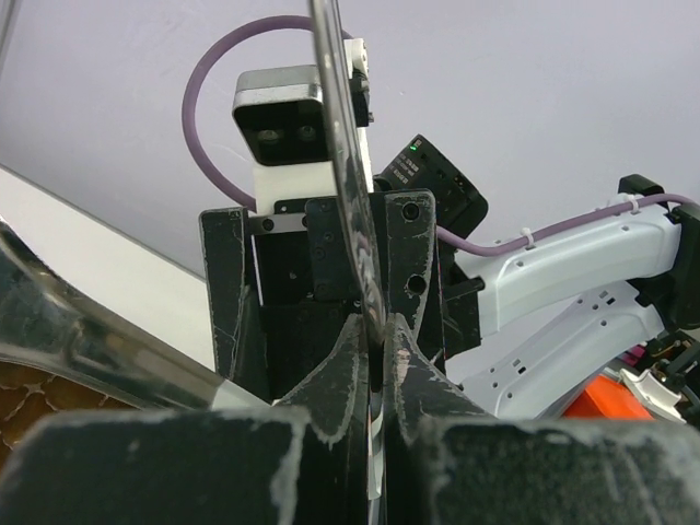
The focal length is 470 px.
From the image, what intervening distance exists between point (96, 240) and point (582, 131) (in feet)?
2.260

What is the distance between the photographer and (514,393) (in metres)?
0.432

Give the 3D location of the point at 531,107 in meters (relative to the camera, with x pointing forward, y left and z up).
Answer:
(0.654, -0.258, 0.221)

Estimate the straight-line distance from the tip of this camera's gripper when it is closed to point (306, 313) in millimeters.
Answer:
86

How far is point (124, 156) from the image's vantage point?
0.740 m

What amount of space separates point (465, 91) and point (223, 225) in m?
0.537

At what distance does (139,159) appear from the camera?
0.738m

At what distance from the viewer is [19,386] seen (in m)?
0.365

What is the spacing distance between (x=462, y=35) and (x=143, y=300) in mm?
539

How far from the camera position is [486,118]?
665 mm

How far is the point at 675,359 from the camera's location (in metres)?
1.282

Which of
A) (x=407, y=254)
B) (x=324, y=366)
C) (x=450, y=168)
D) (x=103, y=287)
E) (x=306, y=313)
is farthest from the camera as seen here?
(x=103, y=287)

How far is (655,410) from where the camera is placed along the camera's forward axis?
1204 millimetres

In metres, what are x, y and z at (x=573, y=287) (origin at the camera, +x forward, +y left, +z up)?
(0.364, -0.179, -0.020)

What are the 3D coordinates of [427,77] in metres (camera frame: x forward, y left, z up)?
(0.655, -0.109, 0.260)

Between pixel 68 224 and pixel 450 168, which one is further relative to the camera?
pixel 68 224

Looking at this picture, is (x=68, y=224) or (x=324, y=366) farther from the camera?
(x=68, y=224)

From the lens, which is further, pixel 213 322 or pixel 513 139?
pixel 513 139

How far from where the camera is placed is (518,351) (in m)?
0.450

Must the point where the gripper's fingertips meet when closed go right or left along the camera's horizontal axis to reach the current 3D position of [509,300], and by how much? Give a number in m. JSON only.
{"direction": "right", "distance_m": 0.111}

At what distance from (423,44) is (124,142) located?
1.524ft

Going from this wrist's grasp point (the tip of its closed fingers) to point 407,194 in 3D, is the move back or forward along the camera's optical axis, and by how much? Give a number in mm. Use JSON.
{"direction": "forward", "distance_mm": 59}

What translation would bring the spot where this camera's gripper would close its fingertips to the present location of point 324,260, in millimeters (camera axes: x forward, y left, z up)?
(78, 21, 20)

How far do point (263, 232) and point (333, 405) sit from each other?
166 mm

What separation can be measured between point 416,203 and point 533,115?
53.9 cm

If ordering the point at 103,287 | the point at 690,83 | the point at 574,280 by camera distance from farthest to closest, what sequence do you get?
the point at 690,83
the point at 103,287
the point at 574,280

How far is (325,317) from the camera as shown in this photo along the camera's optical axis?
0.230 metres
